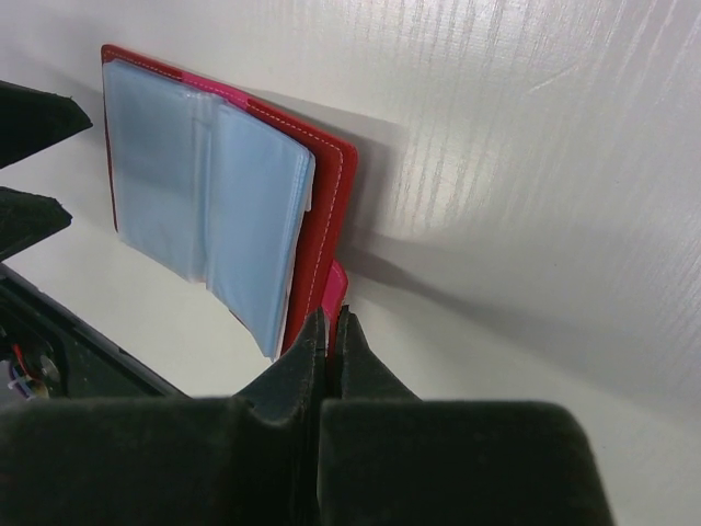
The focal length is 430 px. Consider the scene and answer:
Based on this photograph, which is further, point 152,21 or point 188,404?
point 152,21

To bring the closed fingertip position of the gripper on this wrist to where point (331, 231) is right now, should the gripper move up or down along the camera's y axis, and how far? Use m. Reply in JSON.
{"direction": "up", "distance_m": 0.032}

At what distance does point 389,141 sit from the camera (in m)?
0.148

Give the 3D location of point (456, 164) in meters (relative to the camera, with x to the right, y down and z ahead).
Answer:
(0.033, -0.033, 0.139)

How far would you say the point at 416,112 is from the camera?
0.140 metres

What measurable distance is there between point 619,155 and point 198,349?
9.34 inches

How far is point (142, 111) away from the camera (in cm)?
19.1

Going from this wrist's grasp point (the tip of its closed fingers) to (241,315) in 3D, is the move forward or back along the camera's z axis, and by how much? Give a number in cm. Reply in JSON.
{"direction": "forward", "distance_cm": 4.4}

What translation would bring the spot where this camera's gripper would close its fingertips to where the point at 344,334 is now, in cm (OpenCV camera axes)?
(0.4, -0.1, -3.1)

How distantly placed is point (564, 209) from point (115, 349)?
335 mm

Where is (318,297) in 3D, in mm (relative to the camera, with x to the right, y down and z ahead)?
(-13, 12, 164)

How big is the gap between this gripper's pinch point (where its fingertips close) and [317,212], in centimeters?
3.9

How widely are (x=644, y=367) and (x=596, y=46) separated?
9.5 cm

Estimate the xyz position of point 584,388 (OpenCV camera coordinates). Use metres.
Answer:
(0.078, 0.042, 0.144)

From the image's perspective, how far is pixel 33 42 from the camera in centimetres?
23.8

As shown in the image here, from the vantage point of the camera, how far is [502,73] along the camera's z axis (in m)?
0.123

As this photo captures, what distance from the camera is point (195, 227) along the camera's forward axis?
20.1 centimetres

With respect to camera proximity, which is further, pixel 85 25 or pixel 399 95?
pixel 85 25

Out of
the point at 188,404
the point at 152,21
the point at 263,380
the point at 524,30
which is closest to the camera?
the point at 188,404

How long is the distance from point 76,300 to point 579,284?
351 mm

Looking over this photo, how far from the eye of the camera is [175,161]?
0.191 m

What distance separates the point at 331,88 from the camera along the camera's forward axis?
6.01 inches

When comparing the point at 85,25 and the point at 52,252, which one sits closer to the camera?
the point at 85,25

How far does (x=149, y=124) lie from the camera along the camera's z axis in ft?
0.629

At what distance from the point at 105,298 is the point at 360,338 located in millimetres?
259

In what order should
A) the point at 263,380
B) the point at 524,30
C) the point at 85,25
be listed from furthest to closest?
the point at 85,25, the point at 524,30, the point at 263,380

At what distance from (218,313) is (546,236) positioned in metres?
0.175
